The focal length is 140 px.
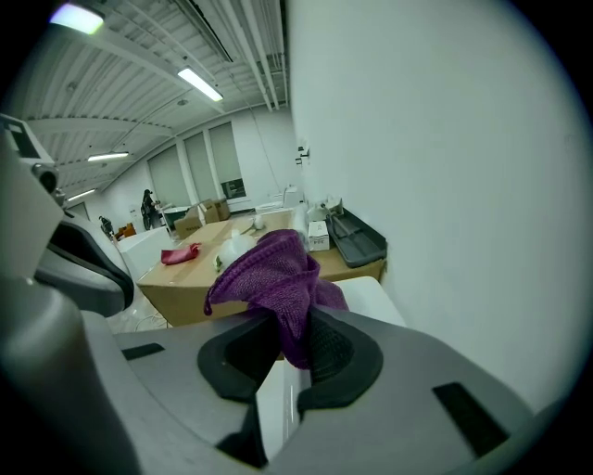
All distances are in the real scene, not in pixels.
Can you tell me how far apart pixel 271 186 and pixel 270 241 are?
3654 millimetres

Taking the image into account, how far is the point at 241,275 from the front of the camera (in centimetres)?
9.1

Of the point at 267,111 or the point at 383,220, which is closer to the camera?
the point at 383,220

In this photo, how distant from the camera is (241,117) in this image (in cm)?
279.0

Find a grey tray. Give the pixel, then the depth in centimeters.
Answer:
[357,236], 40.1 centimeters

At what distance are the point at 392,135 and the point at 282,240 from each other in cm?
28.8

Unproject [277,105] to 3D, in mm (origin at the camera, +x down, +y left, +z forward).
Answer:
(-2960, 393, 2518)

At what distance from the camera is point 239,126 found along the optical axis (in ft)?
9.459

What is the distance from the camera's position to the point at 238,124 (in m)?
2.861

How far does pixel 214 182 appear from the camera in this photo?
3333mm

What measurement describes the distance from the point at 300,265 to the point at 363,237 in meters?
0.344

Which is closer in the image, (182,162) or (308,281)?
(308,281)

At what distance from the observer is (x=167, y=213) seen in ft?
10.402

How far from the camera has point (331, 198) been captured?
632 millimetres

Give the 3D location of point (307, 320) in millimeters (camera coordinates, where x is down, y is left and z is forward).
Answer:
(58, -8, 85)

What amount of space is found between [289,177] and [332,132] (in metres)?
3.063

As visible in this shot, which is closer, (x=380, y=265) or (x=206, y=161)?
(x=380, y=265)

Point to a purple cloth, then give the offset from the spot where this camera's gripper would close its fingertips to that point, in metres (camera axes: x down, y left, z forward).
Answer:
(273,274), offset (-0.026, 0.007, -0.014)

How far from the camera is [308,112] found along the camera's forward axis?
0.959 m

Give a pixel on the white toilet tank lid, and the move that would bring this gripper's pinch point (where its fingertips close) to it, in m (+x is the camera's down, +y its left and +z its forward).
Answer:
(371, 291), offset (0.020, -0.103, 0.049)
